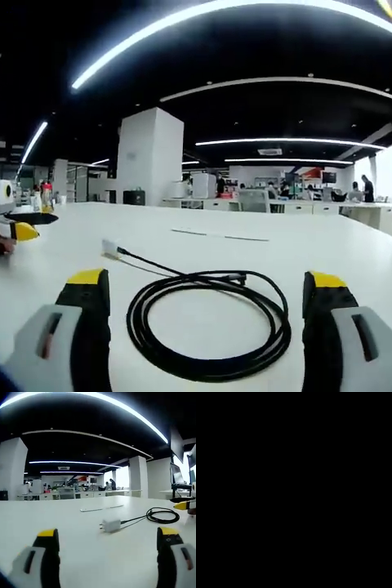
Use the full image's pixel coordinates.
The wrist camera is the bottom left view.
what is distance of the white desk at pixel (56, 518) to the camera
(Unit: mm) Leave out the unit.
338
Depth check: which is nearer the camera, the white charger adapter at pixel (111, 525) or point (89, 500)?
white charger adapter at pixel (111, 525)
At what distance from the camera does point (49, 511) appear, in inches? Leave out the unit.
17.3
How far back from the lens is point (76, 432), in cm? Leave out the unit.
227.6
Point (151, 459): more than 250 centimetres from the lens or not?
yes
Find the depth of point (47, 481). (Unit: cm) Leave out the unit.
570.9
